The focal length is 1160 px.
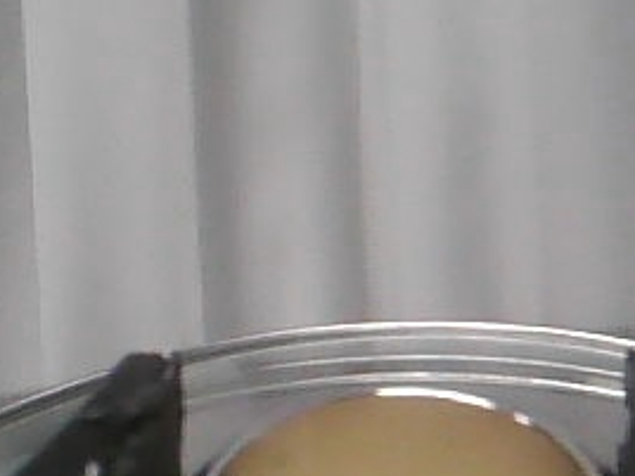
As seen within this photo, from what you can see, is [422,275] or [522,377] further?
[422,275]

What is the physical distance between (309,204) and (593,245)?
16.8 centimetres

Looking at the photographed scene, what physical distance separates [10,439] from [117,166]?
1.474 feet

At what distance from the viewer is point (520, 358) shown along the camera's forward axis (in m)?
0.241

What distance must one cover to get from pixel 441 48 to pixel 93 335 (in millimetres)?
257

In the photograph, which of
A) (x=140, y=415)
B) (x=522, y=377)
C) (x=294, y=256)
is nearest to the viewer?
(x=140, y=415)

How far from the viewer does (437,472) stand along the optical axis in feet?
0.397

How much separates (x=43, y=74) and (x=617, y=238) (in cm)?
33.5

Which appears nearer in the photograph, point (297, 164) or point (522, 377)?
point (522, 377)

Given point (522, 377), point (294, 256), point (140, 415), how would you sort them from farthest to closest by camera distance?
point (294, 256), point (522, 377), point (140, 415)

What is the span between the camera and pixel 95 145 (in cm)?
64.5

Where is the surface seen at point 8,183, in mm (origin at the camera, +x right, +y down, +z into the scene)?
(-172, -31, 666)

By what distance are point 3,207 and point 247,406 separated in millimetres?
474

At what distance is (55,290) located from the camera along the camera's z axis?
675 millimetres

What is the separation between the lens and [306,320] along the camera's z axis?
2.285 feet

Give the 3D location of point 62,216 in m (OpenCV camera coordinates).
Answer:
(-0.140, -0.012, 0.661)

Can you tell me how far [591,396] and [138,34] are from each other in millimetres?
448

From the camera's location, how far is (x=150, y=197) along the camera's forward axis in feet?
2.146

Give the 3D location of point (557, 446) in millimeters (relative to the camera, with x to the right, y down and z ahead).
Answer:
(25, 22, 124)

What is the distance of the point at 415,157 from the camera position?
664mm

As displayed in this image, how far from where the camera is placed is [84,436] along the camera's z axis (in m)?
0.094

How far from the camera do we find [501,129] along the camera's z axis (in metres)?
0.656
